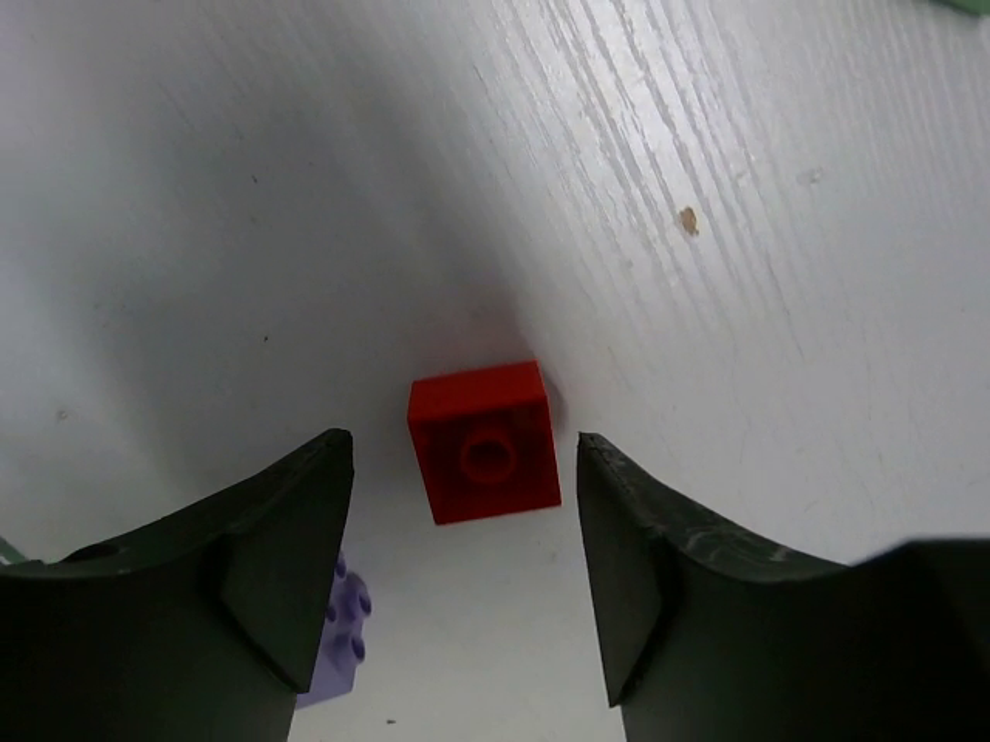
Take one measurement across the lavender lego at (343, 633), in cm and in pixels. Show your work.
Real span ≈ 3.5 cm
Endpoints: (324, 700), (360, 575)
Span in the image = √((360 − 324)² + (700 − 575)²) = 130 px
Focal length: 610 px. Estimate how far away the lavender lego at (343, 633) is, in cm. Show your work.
Distance from the camera = focal length × real span / span in the image = 610 × 3.5 / 130 = 16.4 cm
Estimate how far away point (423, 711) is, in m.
0.216
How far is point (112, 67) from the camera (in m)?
0.122
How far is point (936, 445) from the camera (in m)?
0.173
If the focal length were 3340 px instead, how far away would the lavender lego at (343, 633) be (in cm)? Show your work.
Distance from the camera = focal length × real span / span in the image = 3340 × 3.5 / 130 = 89.9 cm
